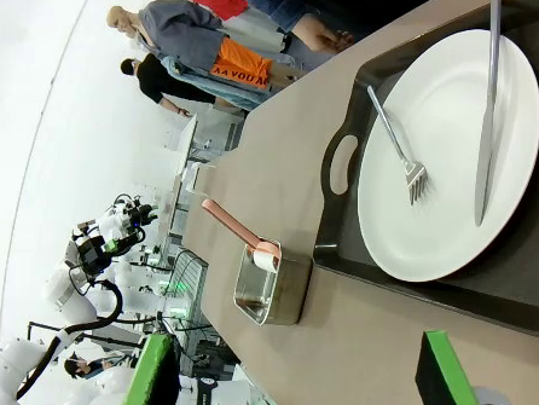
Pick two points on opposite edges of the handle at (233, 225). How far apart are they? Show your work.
True span ≈ 10.8 cm
Edge pixels: (204, 201), (257, 245)
Span in pixels = √((257 - 204)² + (245 - 201)²) = 69 px
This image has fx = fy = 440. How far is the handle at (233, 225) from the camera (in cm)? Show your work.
Depth = focal length × true span / span in pixels = 440 × 10.8 / 69 = 68.9 cm
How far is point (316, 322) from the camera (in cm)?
59.4
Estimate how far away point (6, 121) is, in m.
3.798
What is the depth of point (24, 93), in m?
3.862
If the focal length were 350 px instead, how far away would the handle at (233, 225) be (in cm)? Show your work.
Depth = focal length × true span / span in pixels = 350 × 10.8 / 69 = 54.8 cm
